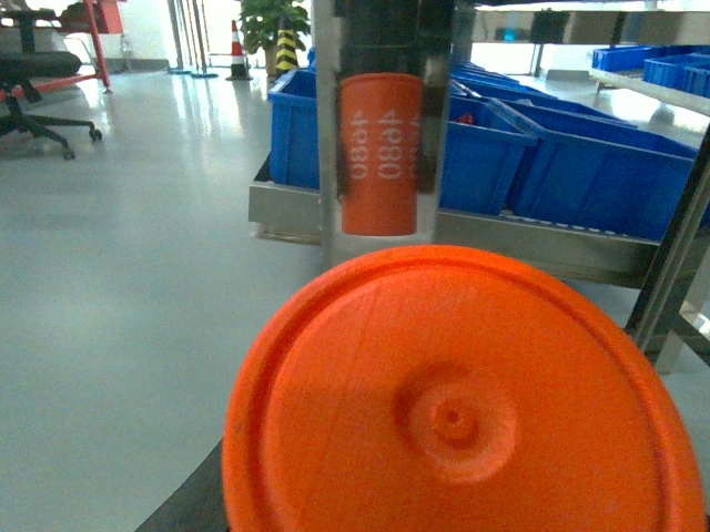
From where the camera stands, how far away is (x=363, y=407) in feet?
0.241

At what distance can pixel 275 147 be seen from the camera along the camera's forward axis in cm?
81.3

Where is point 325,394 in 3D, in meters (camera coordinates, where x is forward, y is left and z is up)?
(0.075, 0.006, -0.020)

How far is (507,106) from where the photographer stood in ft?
3.232

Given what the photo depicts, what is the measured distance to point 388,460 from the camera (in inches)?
2.74

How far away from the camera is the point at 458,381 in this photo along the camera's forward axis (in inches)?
2.95

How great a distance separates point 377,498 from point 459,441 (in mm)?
16

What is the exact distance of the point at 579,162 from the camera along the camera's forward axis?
2.704ft

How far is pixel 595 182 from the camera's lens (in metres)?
0.848

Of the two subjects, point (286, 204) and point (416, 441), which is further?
point (286, 204)

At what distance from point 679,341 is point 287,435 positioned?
95.8 centimetres

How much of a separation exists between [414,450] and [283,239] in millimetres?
810

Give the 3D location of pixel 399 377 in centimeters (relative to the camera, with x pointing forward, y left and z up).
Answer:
(7.5, -0.6, -1.7)

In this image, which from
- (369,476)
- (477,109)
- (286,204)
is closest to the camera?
(369,476)

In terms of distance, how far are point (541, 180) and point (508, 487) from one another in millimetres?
864

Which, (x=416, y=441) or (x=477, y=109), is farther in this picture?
(x=477, y=109)

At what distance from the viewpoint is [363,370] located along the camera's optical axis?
7.6cm

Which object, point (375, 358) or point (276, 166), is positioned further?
point (276, 166)

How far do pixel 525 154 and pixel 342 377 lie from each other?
870 mm

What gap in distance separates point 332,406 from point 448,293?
0.028 m

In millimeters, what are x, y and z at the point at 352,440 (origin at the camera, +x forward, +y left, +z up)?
(71, 2, -26)

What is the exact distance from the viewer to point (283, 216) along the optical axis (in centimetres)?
81.1

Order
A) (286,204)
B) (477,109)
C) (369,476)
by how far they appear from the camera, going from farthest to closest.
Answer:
(477,109) > (286,204) > (369,476)
